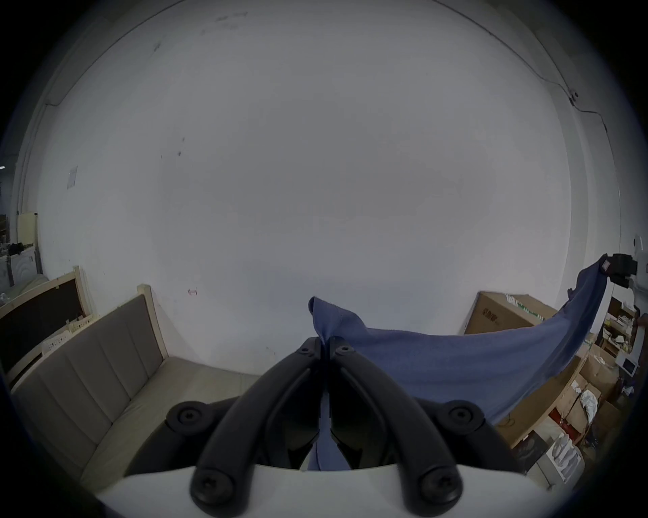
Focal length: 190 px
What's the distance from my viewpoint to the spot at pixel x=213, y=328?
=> 69.2 centimetres.
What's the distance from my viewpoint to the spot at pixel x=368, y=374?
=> 7.1 centimetres.
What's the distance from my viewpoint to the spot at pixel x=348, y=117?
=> 54.0 centimetres.
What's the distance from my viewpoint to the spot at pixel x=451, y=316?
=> 72.6 centimetres.
